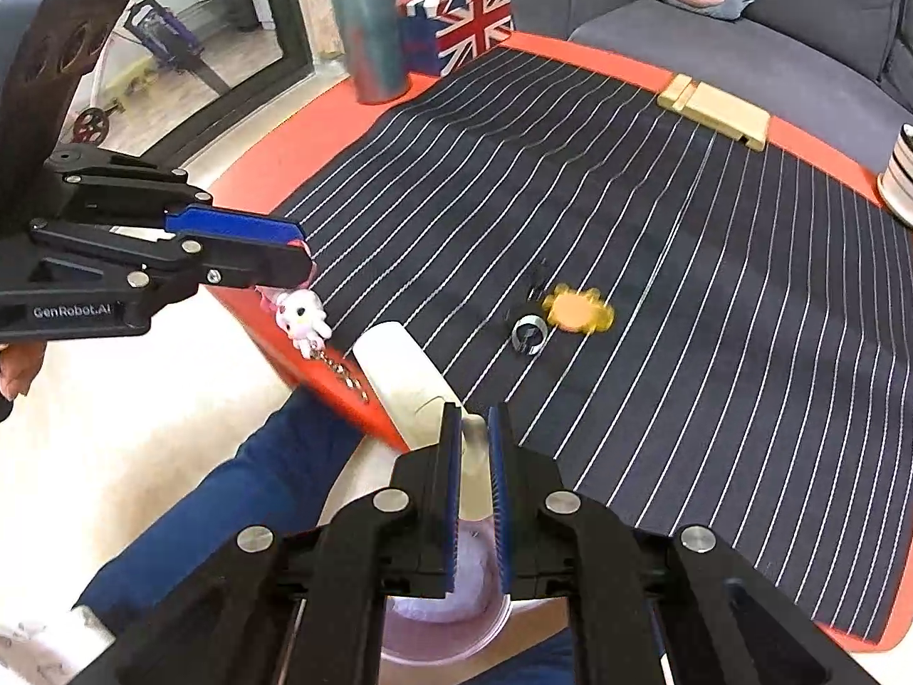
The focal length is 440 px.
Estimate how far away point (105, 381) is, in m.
0.839
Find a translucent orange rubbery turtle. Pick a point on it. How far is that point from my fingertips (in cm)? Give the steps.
Where the fingertips would meet: pixel (474, 430), depth: about 12.9 cm
Translucent orange rubbery turtle: pixel (575, 312), depth: about 26.5 cm
Ahead = object depth - fingertip depth = 26.5 - 12.9 = 13.6 cm
Right of the fingertips: about 6.3 cm
Down from the fingertips: about -3.5 cm
Total distance = sqrt(ahead^2 + right^2 + down^2) = sqrt(13.6^2 + 6.3^2 + (-3.5)^2) = 15.4 cm
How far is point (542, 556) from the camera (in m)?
0.071
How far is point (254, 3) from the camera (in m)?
1.775
